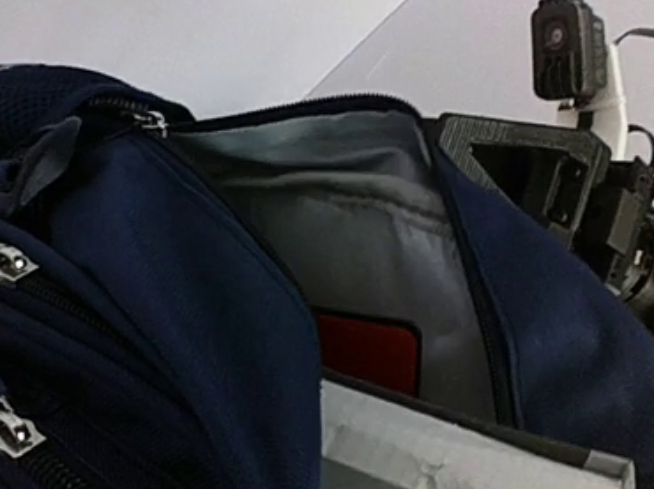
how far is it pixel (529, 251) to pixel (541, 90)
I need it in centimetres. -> roughly 17.2 cm
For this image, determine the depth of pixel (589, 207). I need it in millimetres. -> roughly 241 mm
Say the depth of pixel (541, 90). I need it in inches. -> roughly 11.4 in
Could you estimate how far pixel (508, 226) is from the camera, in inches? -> roughly 6.0 in
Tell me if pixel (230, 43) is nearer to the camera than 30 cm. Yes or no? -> no
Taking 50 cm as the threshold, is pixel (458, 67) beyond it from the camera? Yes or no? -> yes
